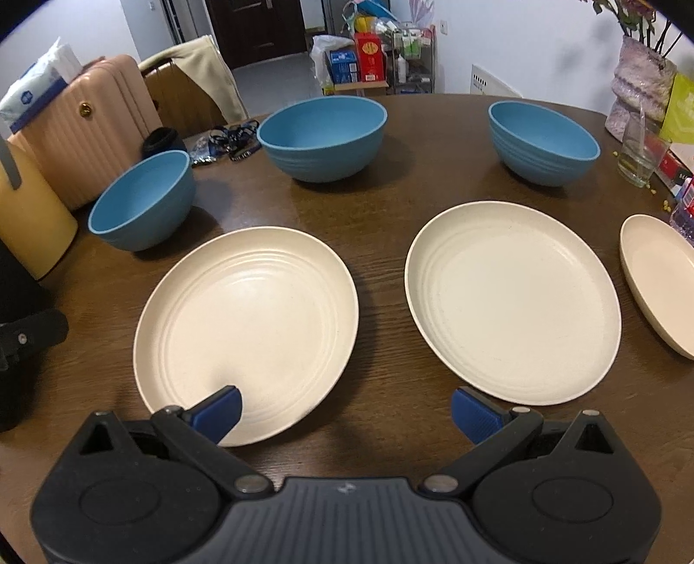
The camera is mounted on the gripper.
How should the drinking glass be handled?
Grip it gently and keep it upright.
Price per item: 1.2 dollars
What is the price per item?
The price is 1.2 dollars per item.
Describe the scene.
A dark gripper with blue fingertips is over a brown wooden table holding cream plates and blue bowls. A vase of flowers and a clear glass stand on the right, and a pink suitcase is on the left. Behind the table are a doorway and a rack holding various items.
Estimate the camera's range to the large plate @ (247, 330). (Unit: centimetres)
25.9
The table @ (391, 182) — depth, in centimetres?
34.9
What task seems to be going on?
Arranging or picking up tableware.
